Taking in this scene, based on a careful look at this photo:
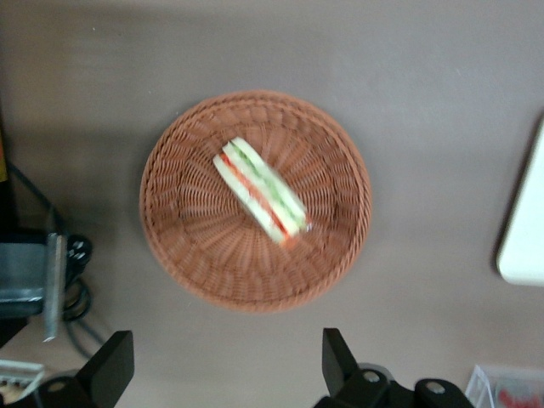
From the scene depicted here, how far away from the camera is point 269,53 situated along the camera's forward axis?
16.39 inches

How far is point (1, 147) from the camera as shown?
1.375 feet

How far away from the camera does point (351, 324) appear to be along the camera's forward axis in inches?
21.01

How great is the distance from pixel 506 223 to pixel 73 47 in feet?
2.112

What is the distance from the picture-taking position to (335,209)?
470mm

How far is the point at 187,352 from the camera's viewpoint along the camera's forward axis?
1.778ft

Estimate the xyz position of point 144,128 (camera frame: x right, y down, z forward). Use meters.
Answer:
(-0.174, -0.106, 0.438)

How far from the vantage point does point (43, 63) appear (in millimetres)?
413

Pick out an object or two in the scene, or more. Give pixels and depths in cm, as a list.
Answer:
- sandwich (261,191): 37.4 cm
- cream tray (523,230): 48.9 cm
- round reddish-brown basket (179,246): 46.1 cm

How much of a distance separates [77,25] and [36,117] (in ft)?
0.429

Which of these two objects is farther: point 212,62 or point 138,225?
point 138,225

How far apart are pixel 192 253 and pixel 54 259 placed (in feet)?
0.555

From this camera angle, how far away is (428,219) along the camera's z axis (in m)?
0.485

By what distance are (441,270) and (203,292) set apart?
36.2cm

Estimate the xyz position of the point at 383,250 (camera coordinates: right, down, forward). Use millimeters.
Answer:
(165, 64, 498)

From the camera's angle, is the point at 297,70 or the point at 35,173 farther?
the point at 35,173

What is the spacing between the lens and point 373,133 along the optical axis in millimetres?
447

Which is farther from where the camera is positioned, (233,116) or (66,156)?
(66,156)
